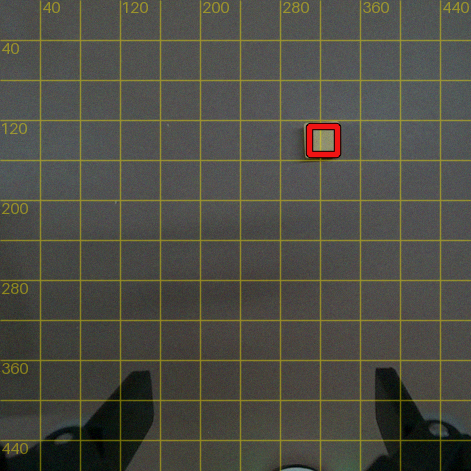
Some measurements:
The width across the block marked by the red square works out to 5.7 cm.
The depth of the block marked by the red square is 56.3 cm.
